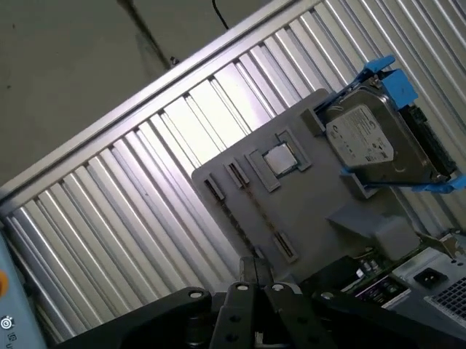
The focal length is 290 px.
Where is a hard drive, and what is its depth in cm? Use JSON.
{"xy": [384, 145], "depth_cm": 25.5}
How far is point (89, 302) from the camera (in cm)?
37.5
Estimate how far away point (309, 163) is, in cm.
35.6
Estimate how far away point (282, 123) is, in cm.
36.4
